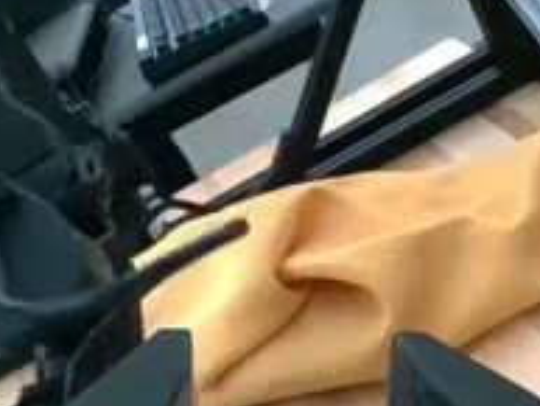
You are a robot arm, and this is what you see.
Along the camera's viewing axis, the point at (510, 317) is 609 millimeters out.
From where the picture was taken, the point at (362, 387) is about 617 millimeters away.
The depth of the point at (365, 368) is 606 millimeters.
